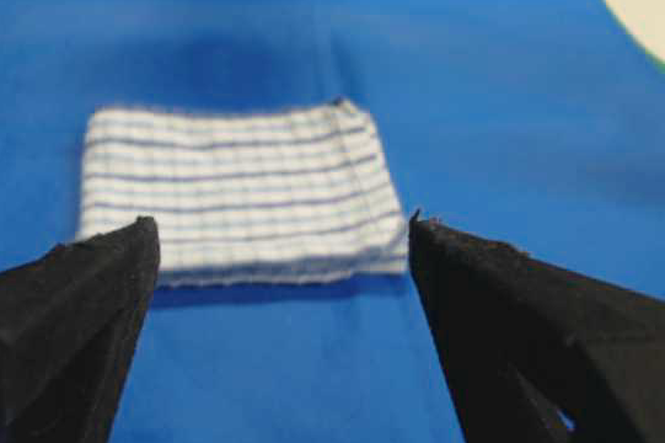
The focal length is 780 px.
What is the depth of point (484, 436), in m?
0.128
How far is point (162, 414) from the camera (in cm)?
36.6
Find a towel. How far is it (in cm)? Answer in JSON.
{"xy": [269, 198], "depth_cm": 46.1}
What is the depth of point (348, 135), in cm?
49.7
